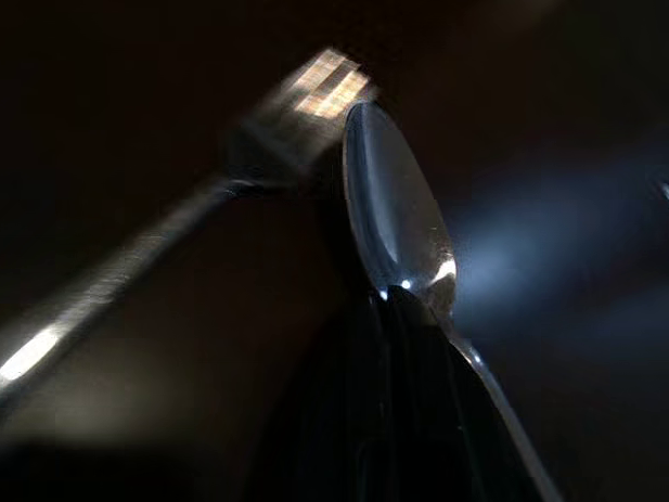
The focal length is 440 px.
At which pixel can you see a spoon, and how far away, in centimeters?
[398, 226], 12.1 centimeters

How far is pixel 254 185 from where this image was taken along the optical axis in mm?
113

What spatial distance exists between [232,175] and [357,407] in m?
0.07

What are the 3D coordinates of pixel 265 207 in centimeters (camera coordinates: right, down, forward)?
(-1.8, -1.1, 11.1)

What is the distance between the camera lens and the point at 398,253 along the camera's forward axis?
4.68 inches

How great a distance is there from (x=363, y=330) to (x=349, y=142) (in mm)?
55

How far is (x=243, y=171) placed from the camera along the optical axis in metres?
0.11

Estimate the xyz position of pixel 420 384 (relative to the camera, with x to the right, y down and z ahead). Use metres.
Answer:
(0.015, 0.023, 0.075)

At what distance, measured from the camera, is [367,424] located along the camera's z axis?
7.3 centimetres

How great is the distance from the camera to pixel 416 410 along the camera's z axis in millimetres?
72

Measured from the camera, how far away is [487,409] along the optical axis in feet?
0.24

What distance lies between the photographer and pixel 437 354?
0.08 m

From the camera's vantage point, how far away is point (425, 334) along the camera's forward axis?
0.281 feet
